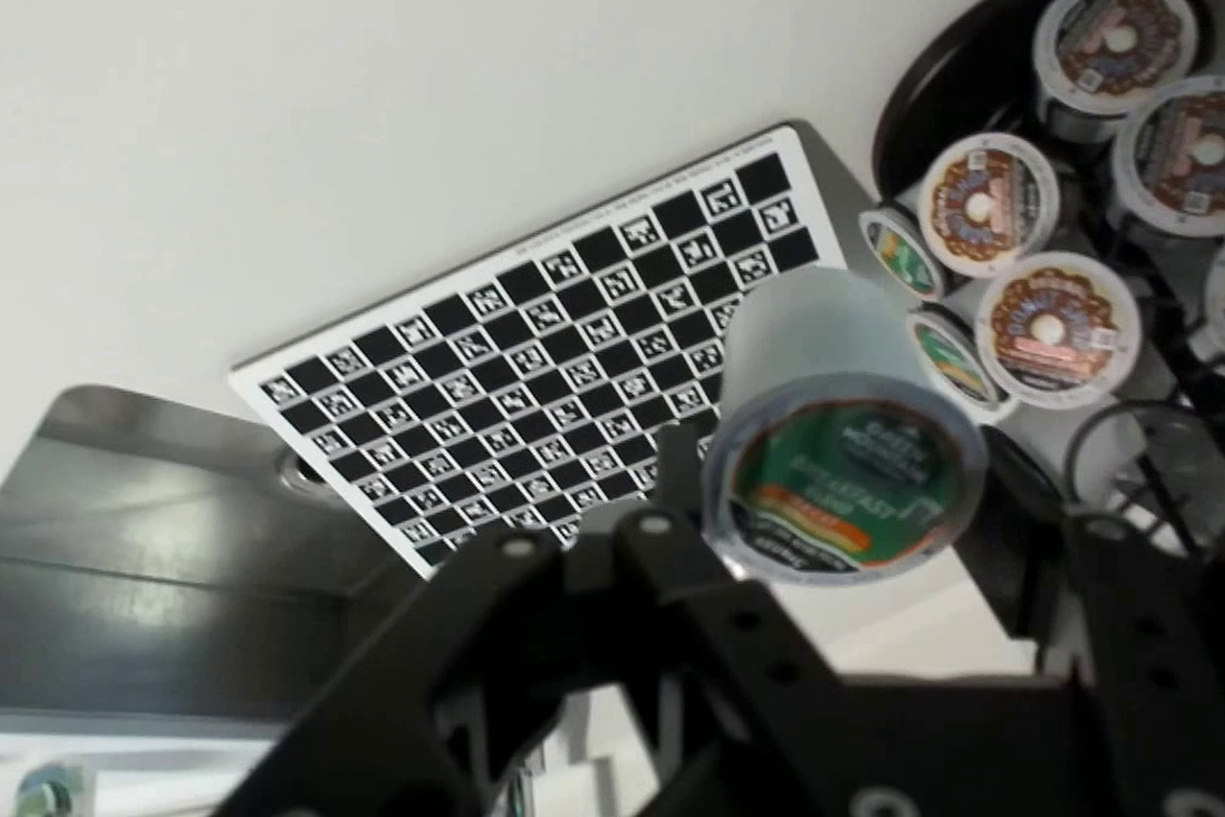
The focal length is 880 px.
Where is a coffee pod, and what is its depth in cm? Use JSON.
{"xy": [1058, 316], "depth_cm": 27.6}
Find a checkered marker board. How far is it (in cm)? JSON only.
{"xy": [471, 404], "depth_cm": 44.8}
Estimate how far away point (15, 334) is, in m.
0.395
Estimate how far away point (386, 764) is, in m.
0.081
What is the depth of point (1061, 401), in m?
0.282
